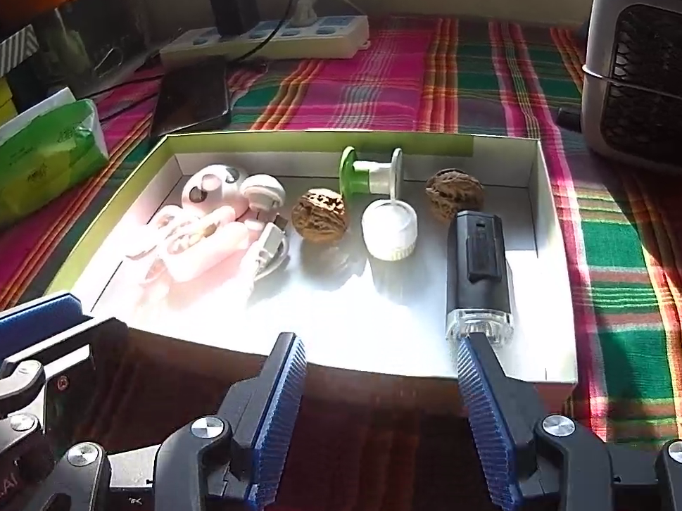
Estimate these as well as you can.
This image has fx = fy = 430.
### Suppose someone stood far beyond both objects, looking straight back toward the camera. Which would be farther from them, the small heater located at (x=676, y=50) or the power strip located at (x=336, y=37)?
the small heater

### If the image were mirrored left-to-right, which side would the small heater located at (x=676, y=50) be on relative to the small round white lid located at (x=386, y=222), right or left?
left

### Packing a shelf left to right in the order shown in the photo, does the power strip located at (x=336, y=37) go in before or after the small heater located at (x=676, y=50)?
before

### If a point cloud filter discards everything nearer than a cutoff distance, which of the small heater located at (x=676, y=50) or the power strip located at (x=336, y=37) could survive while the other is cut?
the power strip

